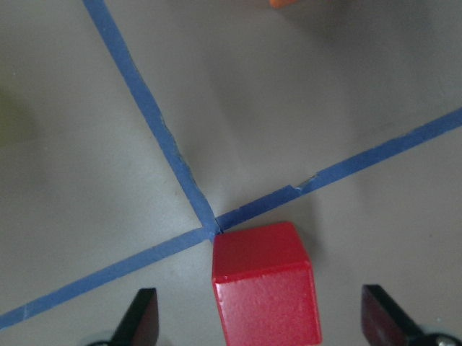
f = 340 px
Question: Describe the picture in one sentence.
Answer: A red block sits on a grey surface beside crossing lines of blue tape, with dark gripper fingers at the bottom edge.

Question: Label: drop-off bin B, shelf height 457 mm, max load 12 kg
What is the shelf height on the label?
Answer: The shelf height is 457 mm.

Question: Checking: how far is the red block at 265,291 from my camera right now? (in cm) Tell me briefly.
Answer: Looks like 16.0 centimeters.

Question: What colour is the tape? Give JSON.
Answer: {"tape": "blue"}

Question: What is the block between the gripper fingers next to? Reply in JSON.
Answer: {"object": "block", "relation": "next to", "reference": "tape lines"}

